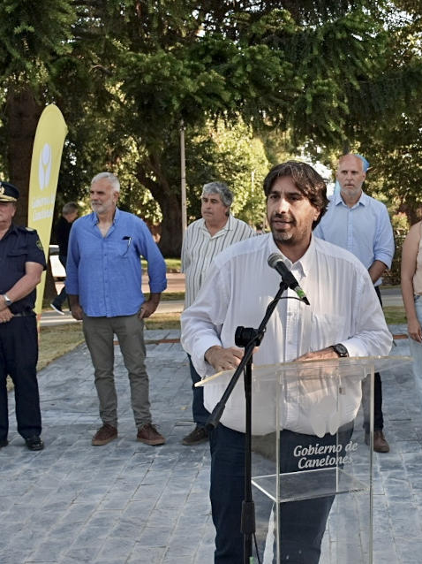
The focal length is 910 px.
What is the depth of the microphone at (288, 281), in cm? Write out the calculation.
Opposite edges: (274, 253), (306, 304)
True span parallel to the image plane ≈ 19.1 cm
Span in the image = √((306 − 274)² + (304 − 253)²) = 60 px
Distance from the camera = focal length × true span / span in the image = 910 × 19.1 / 60 = 289.7 cm
